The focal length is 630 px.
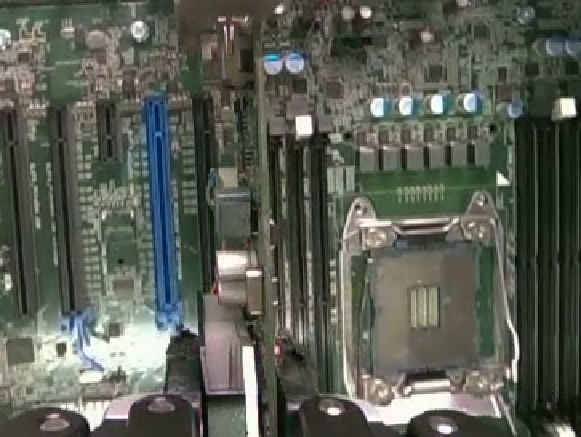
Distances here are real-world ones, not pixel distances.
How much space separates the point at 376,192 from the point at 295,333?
2.85 inches

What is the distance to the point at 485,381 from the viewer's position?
1.008 ft

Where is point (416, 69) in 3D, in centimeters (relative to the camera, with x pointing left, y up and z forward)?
(-5.5, 6.6, 28.3)

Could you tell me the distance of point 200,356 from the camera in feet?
0.448

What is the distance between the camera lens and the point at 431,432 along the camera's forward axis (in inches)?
4.13

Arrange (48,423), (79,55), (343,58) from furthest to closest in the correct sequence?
(343,58) → (79,55) → (48,423)

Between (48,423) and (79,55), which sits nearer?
(48,423)

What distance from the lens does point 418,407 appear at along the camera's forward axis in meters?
0.300

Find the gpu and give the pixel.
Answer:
(234, 253)

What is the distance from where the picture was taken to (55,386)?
0.903 feet

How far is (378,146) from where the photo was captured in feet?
0.934

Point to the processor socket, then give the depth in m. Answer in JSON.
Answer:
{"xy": [423, 308], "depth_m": 0.300}

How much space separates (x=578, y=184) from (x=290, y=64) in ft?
0.473

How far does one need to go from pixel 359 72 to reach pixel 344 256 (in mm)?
82

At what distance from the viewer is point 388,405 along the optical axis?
11.76 inches

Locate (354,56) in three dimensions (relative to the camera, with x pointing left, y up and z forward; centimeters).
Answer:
(-2.8, 7.1, 27.6)

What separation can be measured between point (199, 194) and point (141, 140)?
0.034 metres

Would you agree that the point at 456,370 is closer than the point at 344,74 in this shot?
No

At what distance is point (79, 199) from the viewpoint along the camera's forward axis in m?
0.264

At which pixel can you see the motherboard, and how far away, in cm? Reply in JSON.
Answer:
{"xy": [96, 253], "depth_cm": 26.9}
